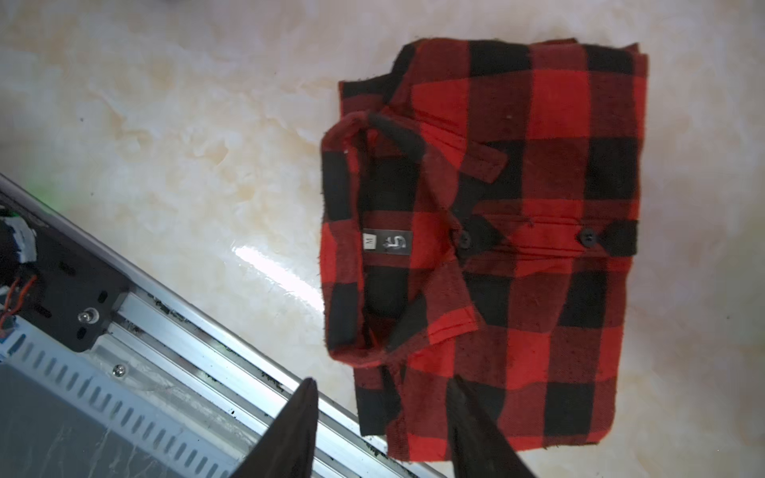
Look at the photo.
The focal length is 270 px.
Panning which way, right or left, would bring the red-and-black flannel through the centre of the view before it exits? right
With the camera held level facing north, which way from centre lies the red-and-black flannel, west or east? east
